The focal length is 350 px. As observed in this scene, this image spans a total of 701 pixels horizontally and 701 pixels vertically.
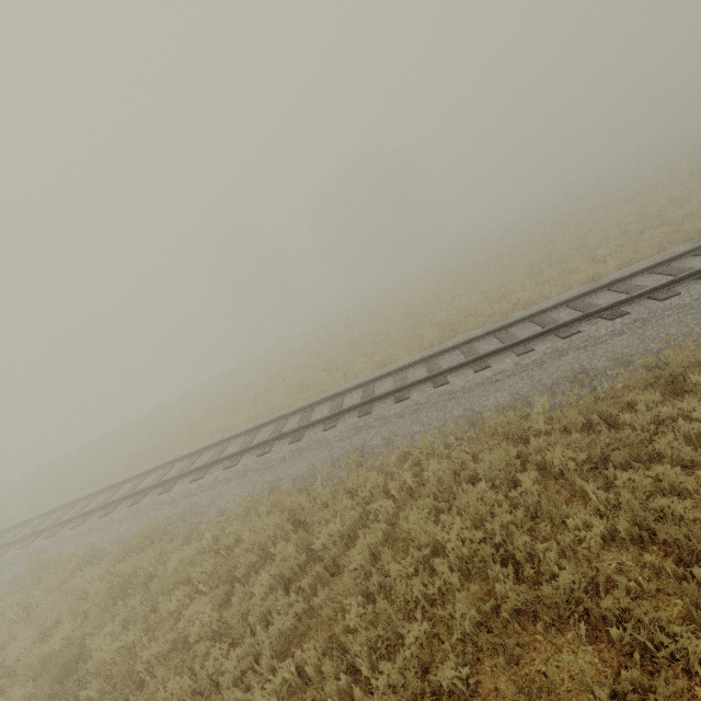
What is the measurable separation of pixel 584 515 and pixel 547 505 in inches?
17.2

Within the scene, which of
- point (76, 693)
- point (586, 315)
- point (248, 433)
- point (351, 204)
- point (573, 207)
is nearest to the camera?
point (76, 693)

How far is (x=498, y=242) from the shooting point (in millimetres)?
29922

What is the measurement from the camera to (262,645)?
15.8 feet

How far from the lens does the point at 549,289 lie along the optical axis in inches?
495

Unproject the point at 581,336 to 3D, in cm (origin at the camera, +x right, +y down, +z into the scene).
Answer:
(533, -32, 810)

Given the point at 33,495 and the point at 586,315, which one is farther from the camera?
the point at 33,495

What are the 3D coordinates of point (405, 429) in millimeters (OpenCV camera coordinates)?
(1286, 1846, 8148)

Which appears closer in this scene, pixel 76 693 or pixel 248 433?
pixel 76 693

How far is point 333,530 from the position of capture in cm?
661

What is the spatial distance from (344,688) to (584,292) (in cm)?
1040

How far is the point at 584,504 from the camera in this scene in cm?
505

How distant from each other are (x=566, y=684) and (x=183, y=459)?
41.0 feet

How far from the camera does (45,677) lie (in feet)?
18.9

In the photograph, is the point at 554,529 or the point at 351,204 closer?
the point at 554,529

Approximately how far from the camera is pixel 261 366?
26.4m

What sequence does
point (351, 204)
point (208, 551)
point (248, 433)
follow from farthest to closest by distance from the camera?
1. point (351, 204)
2. point (248, 433)
3. point (208, 551)

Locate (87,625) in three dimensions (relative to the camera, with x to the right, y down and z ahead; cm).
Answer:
(-502, 525, 668)

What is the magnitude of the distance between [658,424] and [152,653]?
29.3ft

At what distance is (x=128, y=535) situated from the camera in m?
9.69
